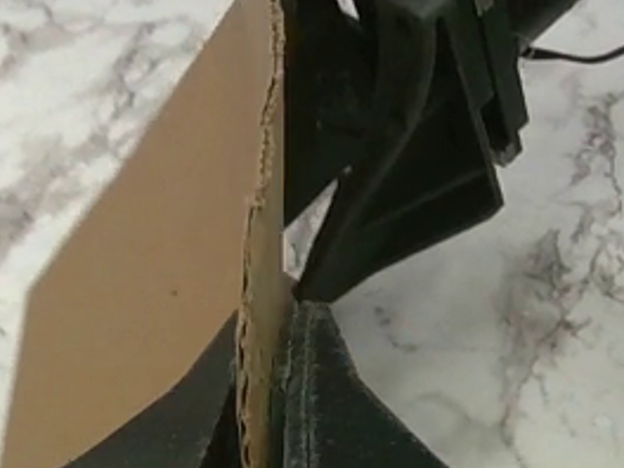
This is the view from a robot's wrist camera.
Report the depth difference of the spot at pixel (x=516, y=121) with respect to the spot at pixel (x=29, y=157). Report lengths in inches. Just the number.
-7.6
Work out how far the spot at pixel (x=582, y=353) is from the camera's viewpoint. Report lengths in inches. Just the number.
15.2
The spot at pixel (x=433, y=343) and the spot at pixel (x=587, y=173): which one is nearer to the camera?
spot at pixel (x=433, y=343)
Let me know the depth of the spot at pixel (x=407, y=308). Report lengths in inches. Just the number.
16.2
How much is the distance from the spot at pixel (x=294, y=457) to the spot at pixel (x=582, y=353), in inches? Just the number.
12.8
